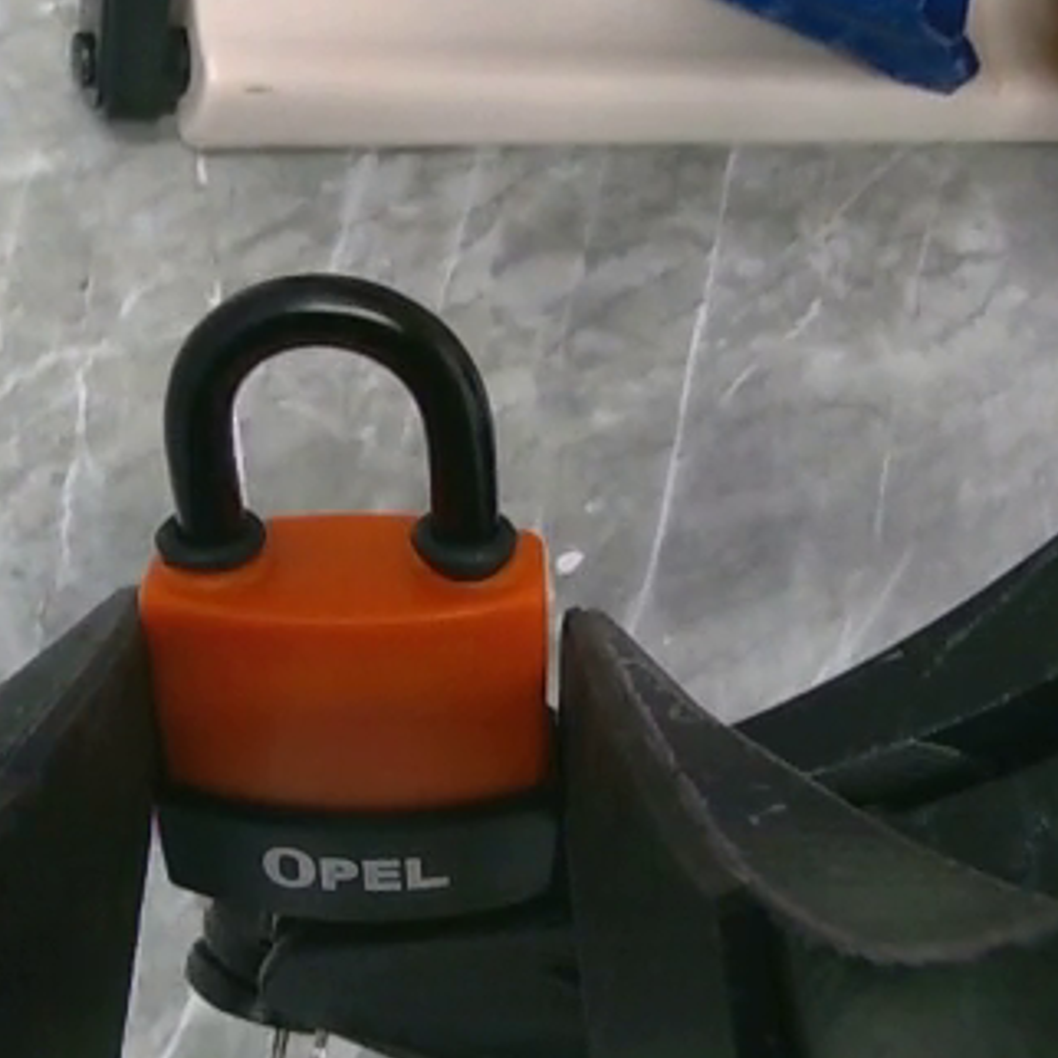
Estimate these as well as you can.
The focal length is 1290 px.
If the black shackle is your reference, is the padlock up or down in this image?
Down
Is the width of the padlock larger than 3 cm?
Yes
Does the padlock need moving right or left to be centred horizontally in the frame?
Right
